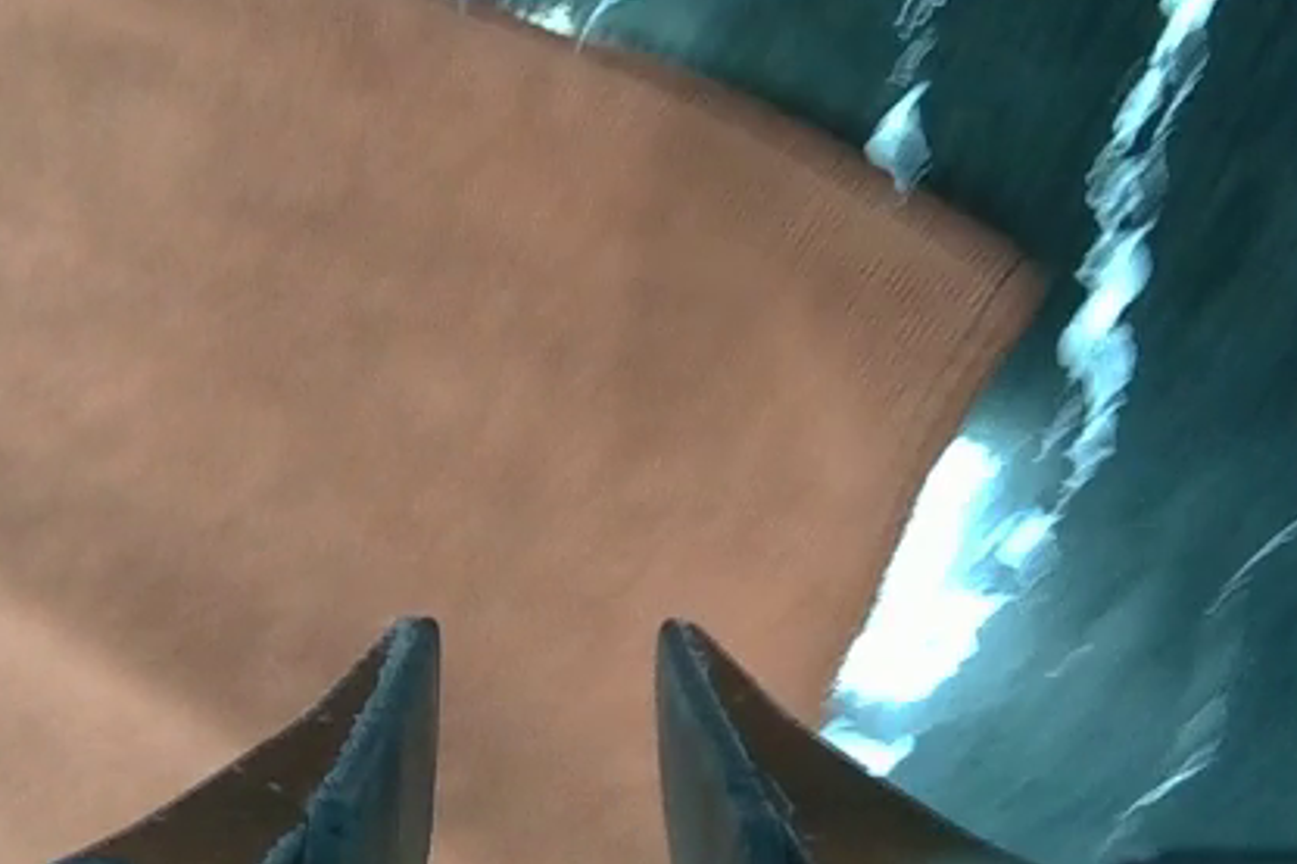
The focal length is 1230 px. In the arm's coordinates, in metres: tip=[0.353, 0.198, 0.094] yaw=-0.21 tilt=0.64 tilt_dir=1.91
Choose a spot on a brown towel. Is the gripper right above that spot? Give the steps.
Brown towel: at (166, 304)
Spot straight below the gripper: (703, 469)
Gap right in the picture ≈ -0.111 m
Gap up in the picture ≈ 0.023 m
Picture right, in the arm's axes = (cos(yaw), sin(yaw)) = (cos(-0.21), sin(-0.21)) = (0.978, -0.208)
Picture up, in the arm's axes = (-sin(yaw), cos(yaw)) = (0.208, 0.978)
Move = gap right × picture right + gap up × picture up = -0.111 × (0.978, -0.208) + 0.023 × (0.208, 0.978) = (-0.104, 0.046) m
New position = tip + move = (0.353, 0.198) + (-0.104, 0.046) = (0.249, 0.244) m
Distance to move = √((-0.104)² + 0.046²) = 0.114 m
Lined up (within 0.02 m)? 0.114 ≥ 0.02, so no
